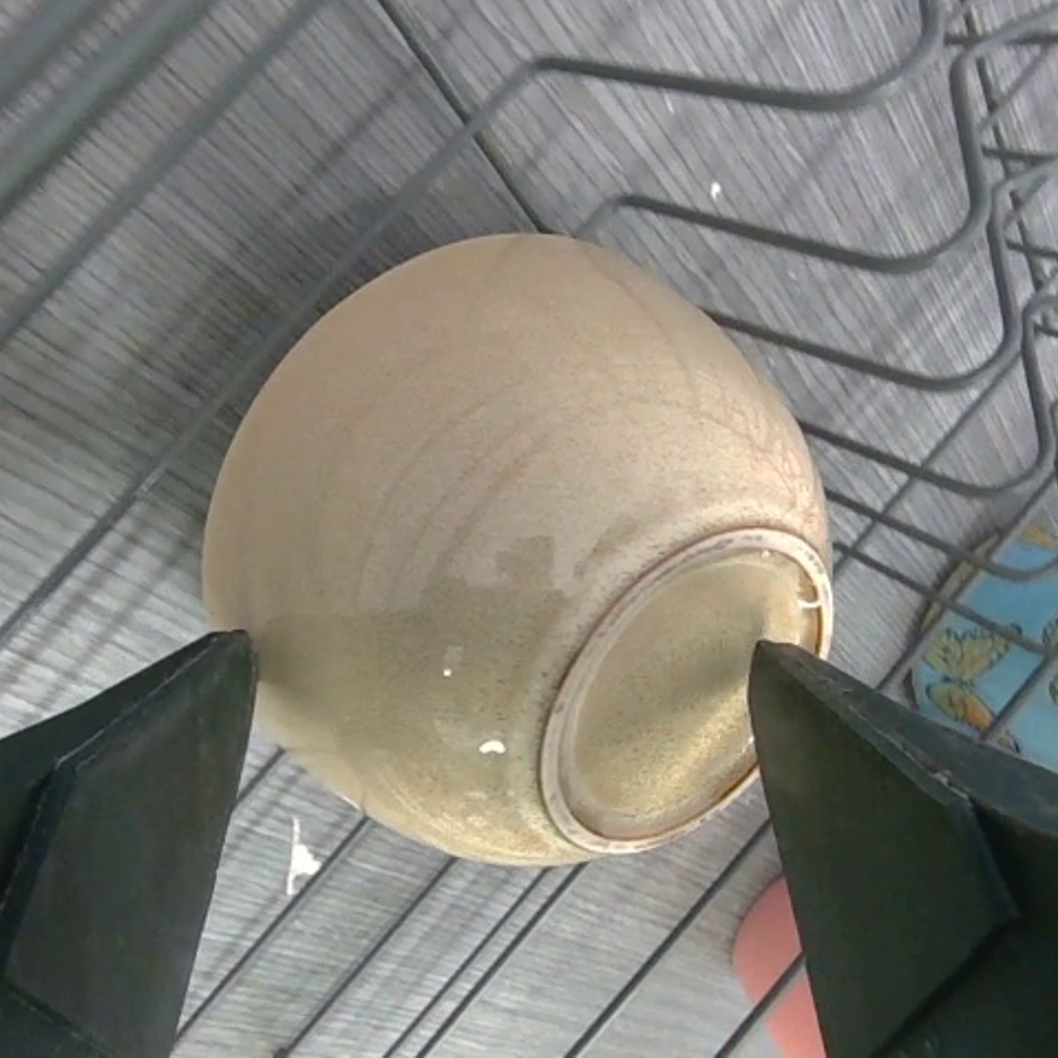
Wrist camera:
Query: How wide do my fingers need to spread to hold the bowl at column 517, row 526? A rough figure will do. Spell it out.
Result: nine centimetres
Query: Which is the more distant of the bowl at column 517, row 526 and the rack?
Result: the rack
